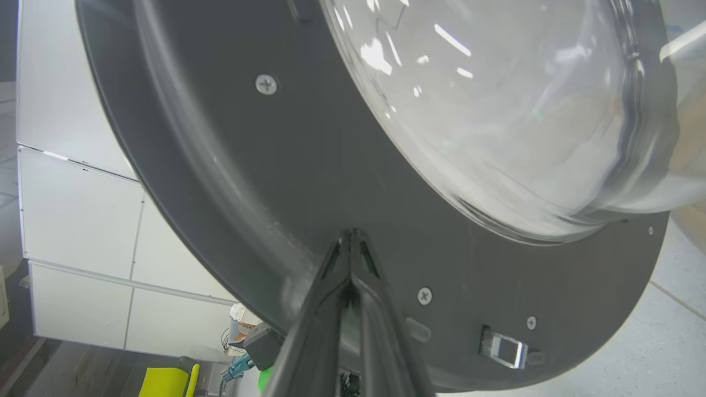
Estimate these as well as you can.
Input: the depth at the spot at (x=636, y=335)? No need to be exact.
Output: 40 centimetres
